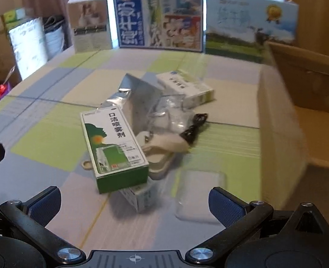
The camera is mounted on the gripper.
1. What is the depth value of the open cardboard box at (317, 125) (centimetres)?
Close to 39cm.
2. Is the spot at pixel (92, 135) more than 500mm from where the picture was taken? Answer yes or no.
No.
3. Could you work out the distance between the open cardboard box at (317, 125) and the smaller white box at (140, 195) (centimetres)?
Estimated: 39cm.
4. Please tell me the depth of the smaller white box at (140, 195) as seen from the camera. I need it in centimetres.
Around 24cm.
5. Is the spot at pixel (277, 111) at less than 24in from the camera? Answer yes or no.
Yes.
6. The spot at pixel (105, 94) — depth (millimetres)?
It's 482mm away.
